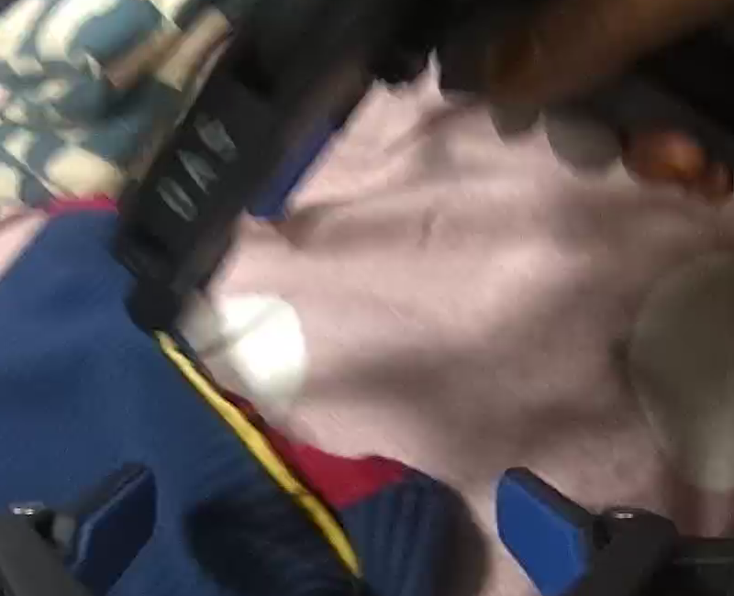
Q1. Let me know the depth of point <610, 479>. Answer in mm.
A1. 176

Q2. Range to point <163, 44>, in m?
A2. 0.345

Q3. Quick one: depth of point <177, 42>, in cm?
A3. 35.0

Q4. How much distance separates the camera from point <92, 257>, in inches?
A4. 12.0

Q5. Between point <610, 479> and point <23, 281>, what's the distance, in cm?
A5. 28.5

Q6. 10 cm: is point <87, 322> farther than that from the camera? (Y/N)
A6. Y

